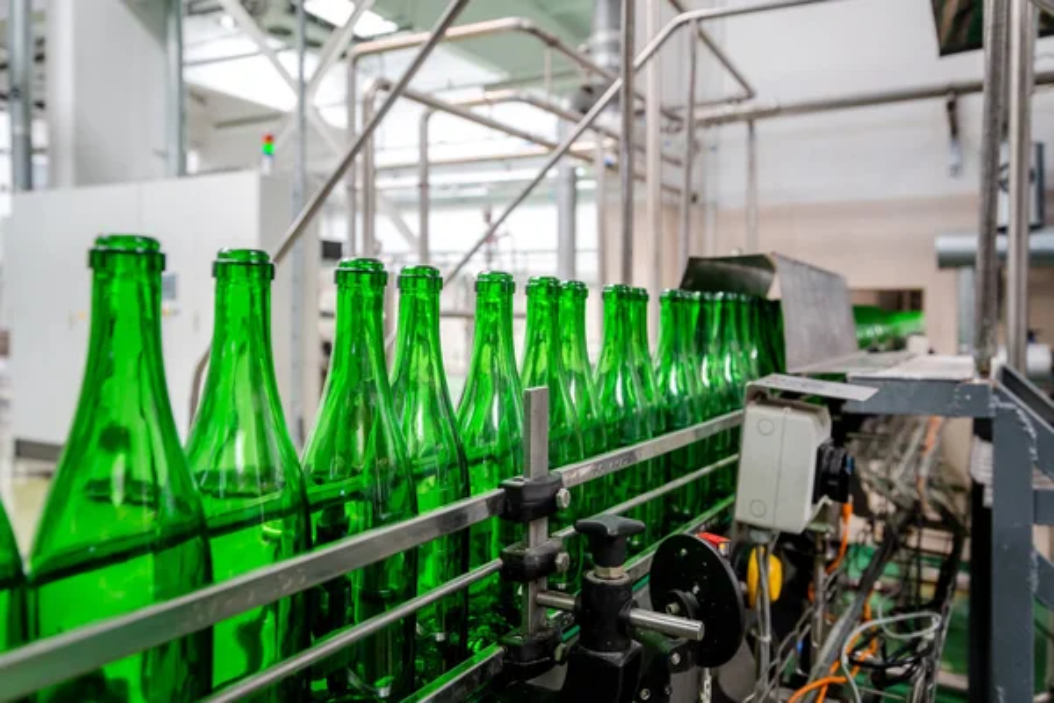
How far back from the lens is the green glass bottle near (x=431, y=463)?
approximately 750 mm

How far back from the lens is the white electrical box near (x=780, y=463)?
approximately 893 mm

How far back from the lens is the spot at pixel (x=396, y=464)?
approximately 695 mm

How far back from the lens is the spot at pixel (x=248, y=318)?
approximately 614 mm

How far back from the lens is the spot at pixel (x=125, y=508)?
approximately 565 mm

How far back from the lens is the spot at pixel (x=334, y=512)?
approximately 685 mm

